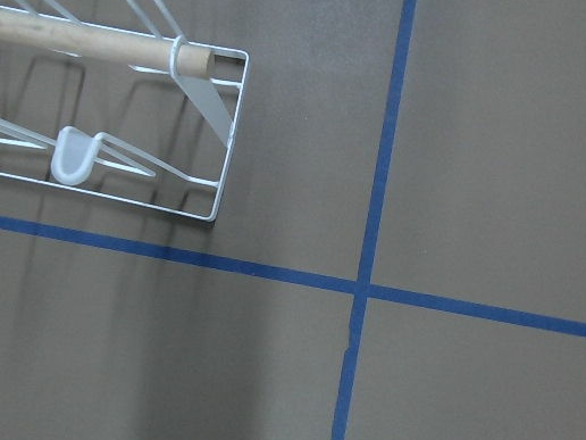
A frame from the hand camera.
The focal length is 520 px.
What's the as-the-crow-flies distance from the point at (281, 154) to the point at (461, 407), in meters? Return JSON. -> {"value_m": 0.23}
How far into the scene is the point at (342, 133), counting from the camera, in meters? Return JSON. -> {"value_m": 0.40}
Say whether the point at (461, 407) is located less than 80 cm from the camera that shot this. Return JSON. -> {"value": true}
